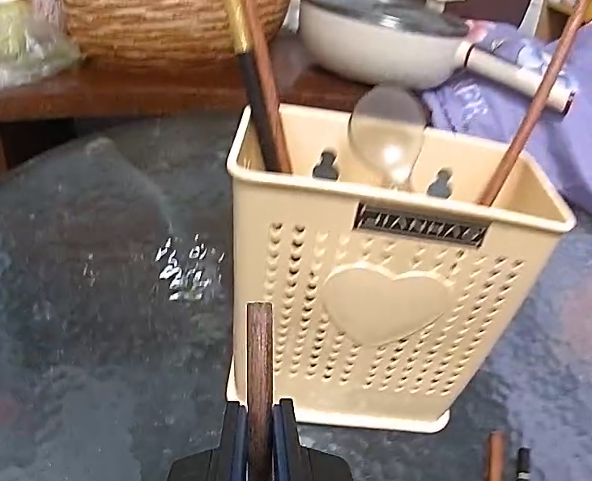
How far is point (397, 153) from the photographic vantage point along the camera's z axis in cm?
22.2

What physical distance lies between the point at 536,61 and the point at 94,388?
77.7 cm

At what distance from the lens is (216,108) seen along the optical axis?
67.8cm

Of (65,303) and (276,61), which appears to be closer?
(65,303)

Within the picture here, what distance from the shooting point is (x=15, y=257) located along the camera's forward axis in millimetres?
353

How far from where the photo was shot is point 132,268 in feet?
1.187

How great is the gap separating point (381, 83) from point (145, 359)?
0.593 m

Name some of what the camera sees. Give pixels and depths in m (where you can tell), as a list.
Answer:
- dark brown chopstick (260, 349): 0.130 m
- cream utensil holder (392, 300): 0.209 m
- glass table (19, 358)

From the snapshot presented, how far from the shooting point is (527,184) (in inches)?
8.90

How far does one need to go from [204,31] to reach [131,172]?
292 mm

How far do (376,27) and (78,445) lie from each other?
0.646 metres

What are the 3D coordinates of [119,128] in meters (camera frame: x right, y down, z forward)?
(-0.206, -0.136, 0.553)

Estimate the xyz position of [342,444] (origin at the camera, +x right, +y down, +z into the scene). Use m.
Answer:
(0.028, 0.114, 0.263)

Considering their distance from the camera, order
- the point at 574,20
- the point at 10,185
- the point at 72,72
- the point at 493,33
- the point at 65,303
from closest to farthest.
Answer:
the point at 574,20 → the point at 65,303 → the point at 10,185 → the point at 72,72 → the point at 493,33

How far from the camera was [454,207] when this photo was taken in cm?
17.8

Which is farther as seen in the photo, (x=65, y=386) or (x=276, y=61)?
(x=276, y=61)

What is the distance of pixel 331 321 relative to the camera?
0.732 ft

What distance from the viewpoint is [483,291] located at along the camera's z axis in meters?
0.206
